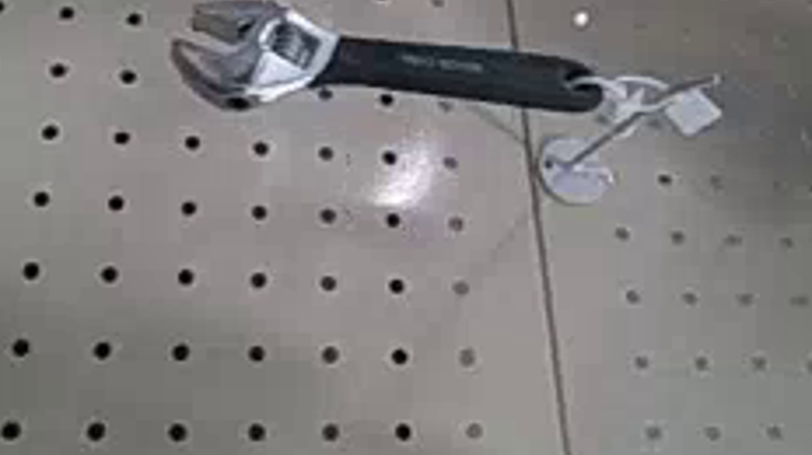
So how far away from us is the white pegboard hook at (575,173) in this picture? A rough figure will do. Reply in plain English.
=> The distance from the camera to the white pegboard hook at (575,173) comes out to 0.35 meters.
